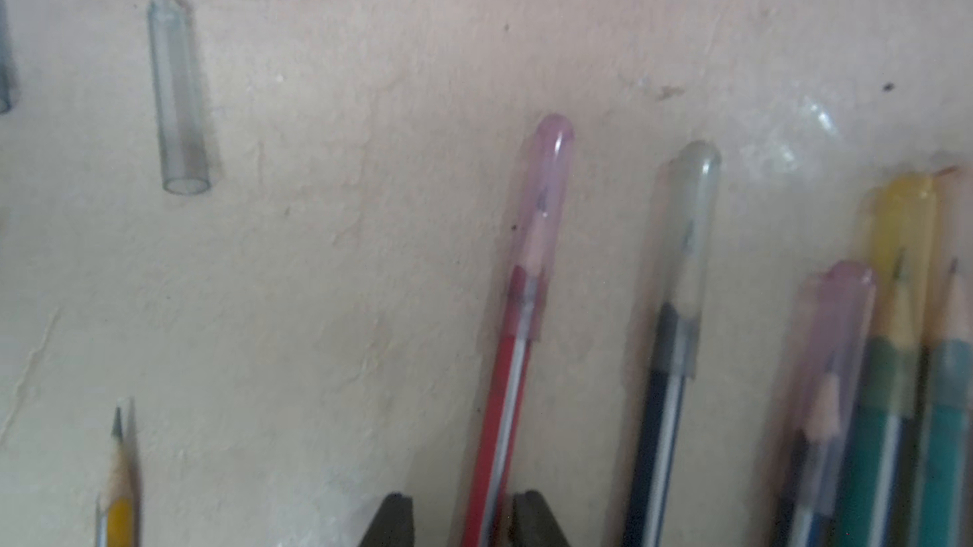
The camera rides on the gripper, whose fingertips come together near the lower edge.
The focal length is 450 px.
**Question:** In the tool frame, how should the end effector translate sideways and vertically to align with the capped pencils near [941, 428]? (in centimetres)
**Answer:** right: 9.4 centimetres, up: 2.2 centimetres

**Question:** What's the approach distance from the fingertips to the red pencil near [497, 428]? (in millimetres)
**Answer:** 12 millimetres

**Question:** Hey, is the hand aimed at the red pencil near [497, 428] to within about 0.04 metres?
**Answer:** yes

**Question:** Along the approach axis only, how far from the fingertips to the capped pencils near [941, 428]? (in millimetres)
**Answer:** 5 millimetres

